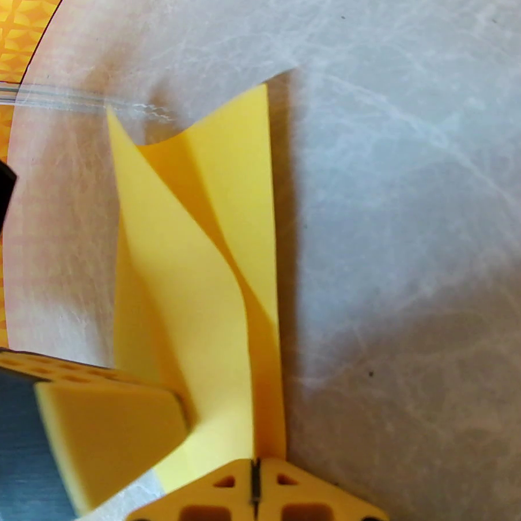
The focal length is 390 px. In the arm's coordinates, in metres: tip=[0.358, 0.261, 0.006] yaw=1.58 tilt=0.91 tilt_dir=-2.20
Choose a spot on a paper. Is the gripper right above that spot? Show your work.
Paper: pixel (195, 299)
Going straight down, the gripper lands at: (269, 457)
Offset right in the picture ≈ -0.022 m
Offset up in the picture ≈ 0.042 m
Picture right, in the arm's axes = (cos(yaw), sin(yaw)) = (cos(1.58), sin(1.58)) = (-0.009, 1.000)
Picture up, in the arm's axes = (-sin(yaw), cos(yaw)) = (-1.000, -0.009)
Move = offset right · picture right + offset up · picture up = -0.022 · (-0.009, 1.000) + 0.042 · (-1.000, -0.009) = (-0.042, -0.022) m
Goal = tip + move = (0.358, 0.261) + (-0.042, -0.022) = (0.316, 0.239) m
Distance to move = √((-0.042)² + (-0.022)²) = 0.047 m
Lined up (within 0.02 m)? 0.047 ≥ 0.02, so no
